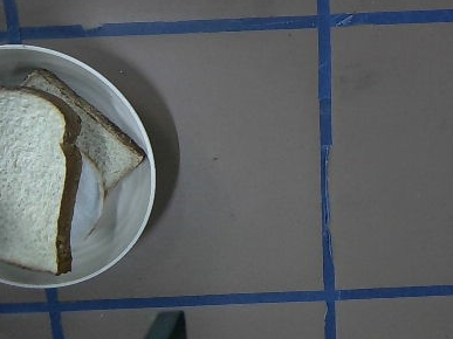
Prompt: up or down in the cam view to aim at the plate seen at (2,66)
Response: Up

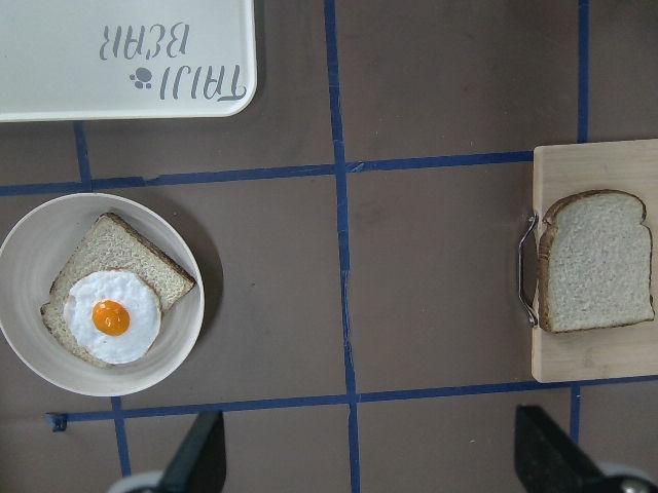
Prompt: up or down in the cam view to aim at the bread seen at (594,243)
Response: Up

